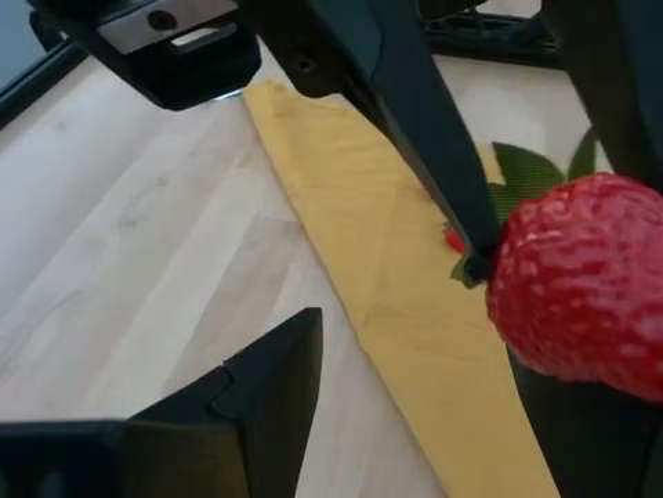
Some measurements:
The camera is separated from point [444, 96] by 0.072 m.
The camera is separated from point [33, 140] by 0.481 m.
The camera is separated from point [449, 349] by 0.286 m.
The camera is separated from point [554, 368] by 0.063 m.
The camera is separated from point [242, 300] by 0.335 m.
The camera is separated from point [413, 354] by 0.287 m.
